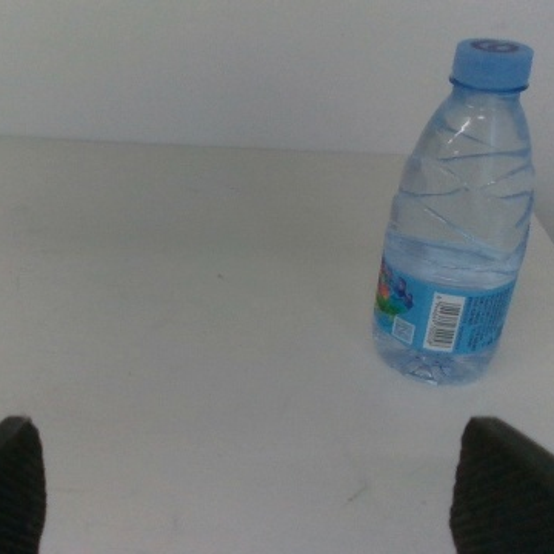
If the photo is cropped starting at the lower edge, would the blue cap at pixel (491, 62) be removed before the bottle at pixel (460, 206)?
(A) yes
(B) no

B

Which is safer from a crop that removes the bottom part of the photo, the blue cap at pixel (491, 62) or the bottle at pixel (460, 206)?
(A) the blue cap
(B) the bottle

A

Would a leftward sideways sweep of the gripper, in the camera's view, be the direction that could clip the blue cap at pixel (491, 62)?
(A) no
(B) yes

A

